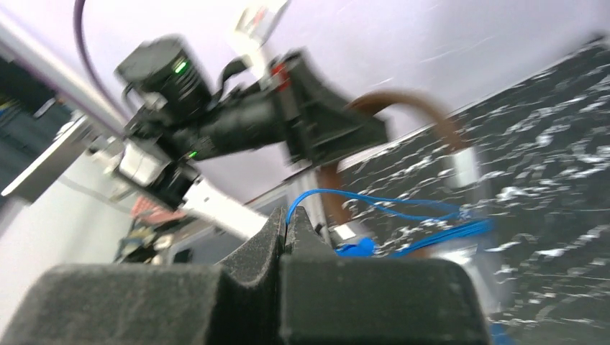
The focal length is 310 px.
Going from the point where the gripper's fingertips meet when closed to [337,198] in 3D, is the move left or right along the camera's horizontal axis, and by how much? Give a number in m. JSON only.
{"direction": "right", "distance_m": 0.040}

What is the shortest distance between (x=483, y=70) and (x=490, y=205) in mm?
366

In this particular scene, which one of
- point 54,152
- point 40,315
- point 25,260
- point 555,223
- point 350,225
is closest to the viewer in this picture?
point 40,315

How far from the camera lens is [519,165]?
1.952 feet

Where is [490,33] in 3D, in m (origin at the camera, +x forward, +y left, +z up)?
(0.689, -0.412, 0.318)

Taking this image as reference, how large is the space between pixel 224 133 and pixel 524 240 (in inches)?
20.17

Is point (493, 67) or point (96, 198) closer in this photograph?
point (493, 67)

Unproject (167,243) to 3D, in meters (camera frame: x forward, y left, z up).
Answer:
(1.022, 0.453, -0.223)

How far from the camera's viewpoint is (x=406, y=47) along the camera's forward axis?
690mm

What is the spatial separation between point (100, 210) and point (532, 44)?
111.50 inches

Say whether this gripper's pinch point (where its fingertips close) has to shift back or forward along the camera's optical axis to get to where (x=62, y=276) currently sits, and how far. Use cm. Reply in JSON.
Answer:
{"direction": "back", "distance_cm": 11.7}

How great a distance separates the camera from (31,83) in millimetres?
719

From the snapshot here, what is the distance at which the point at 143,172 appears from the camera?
19.33 inches

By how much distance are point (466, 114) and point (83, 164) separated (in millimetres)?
2736

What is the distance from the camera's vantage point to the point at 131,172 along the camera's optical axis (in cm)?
49.1

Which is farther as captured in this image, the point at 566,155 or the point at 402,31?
the point at 402,31

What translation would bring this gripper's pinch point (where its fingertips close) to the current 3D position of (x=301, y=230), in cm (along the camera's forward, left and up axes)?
(-4.2, -0.7, -0.1)

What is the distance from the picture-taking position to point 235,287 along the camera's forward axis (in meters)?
0.041

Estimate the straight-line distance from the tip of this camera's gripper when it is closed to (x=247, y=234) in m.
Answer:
0.434

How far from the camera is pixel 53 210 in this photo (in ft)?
6.975

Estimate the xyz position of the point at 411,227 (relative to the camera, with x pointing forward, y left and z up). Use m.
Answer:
(0.628, -0.214, -0.105)

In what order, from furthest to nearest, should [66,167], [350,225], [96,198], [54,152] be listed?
[96,198], [66,167], [54,152], [350,225]

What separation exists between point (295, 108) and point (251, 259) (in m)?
0.206

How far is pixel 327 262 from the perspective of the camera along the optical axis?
0.113 ft

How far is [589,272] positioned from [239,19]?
1.863 feet

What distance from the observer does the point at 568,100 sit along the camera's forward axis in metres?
0.629
